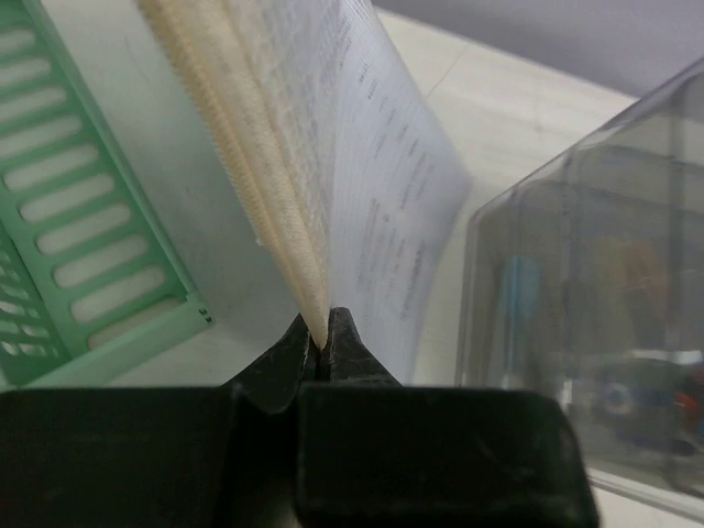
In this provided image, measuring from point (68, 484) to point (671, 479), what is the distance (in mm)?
184

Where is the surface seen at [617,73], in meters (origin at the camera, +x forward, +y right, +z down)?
(0.397, 0.255, -0.181)

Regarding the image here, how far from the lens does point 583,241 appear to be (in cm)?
21.2

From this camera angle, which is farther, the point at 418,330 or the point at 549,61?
the point at 549,61

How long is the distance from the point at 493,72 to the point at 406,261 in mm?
206

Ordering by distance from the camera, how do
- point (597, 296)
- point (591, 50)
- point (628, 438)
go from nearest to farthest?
1. point (628, 438)
2. point (597, 296)
3. point (591, 50)

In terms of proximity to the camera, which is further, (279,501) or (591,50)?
(591,50)

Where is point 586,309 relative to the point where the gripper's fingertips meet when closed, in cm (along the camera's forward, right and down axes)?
(4.9, 11.8, 0.2)

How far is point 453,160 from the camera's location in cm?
32.5

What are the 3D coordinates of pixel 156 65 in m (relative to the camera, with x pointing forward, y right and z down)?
(0.312, -0.136, -0.148)

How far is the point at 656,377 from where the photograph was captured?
0.16 meters

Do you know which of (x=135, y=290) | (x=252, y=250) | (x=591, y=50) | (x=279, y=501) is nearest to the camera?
(x=279, y=501)

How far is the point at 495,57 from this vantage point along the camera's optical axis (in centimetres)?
38.1

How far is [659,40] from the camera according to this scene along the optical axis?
1.173 feet

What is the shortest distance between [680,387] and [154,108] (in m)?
0.33

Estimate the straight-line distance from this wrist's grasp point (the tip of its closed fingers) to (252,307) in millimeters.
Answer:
149

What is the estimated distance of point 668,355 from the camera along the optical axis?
6.15 inches

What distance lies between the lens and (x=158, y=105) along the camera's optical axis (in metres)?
0.30

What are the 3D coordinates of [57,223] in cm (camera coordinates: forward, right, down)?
(27.0, -18.1, -2.8)

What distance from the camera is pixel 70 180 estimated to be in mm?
278

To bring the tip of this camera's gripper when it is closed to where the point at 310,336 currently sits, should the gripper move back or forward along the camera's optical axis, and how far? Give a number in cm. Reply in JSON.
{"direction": "back", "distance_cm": 3.9}

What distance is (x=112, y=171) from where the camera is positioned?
0.923 ft

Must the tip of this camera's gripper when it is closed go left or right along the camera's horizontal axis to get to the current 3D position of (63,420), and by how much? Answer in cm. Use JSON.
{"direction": "left", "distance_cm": 1.6}

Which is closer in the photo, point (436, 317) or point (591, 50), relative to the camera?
point (436, 317)

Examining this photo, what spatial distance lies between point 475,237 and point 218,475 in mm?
315

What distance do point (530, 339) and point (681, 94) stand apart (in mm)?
130

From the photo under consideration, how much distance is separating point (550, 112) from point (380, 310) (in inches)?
9.89
